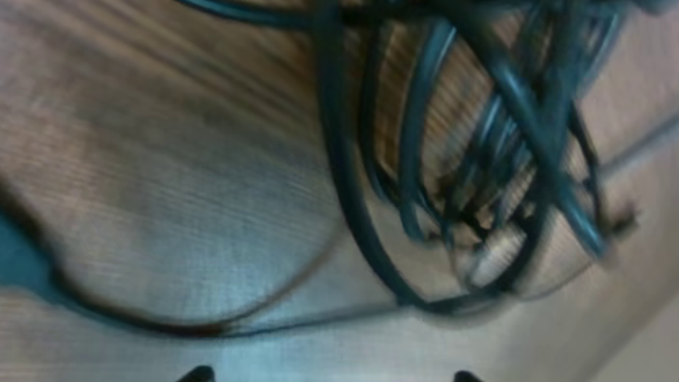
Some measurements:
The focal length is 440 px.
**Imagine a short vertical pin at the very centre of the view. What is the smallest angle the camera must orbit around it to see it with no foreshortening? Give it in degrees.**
approx. 43 degrees

